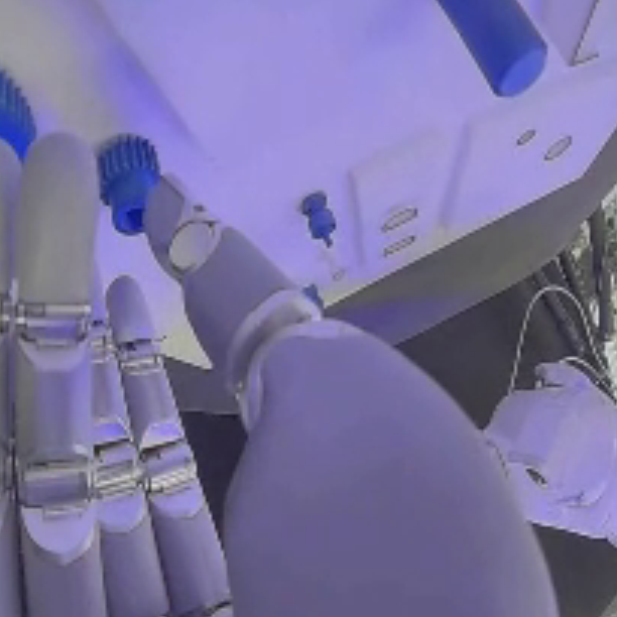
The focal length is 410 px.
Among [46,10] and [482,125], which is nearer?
[46,10]

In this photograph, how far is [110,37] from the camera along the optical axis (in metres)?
0.091

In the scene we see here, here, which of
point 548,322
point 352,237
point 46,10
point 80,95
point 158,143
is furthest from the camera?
point 548,322

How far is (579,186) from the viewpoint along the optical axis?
36.3 cm

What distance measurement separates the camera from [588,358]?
70.8cm

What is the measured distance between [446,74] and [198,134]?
0.103m

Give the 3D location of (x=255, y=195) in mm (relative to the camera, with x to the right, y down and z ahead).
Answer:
(-23, -41, 182)

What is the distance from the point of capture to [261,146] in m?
0.152

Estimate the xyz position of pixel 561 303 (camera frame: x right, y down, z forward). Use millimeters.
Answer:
(514, -20, 755)

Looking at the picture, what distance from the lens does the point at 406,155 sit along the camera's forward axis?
0.199m

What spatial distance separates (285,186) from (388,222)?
8.4 centimetres

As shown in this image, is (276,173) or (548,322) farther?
(548,322)

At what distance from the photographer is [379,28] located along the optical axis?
0.115 metres

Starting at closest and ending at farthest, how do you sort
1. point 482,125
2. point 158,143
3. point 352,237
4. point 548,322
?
1. point 158,143
2. point 482,125
3. point 352,237
4. point 548,322

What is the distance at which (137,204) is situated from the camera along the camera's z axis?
11.8 centimetres

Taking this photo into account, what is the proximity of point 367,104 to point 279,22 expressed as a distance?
2.46 inches

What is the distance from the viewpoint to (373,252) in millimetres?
278

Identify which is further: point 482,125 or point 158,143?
point 482,125

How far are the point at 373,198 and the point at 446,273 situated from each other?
0.249 metres

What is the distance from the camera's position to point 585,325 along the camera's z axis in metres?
0.725

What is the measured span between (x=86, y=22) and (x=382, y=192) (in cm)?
15.9

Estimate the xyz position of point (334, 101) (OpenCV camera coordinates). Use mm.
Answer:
(10, -60, 142)

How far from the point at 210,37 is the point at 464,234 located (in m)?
0.300
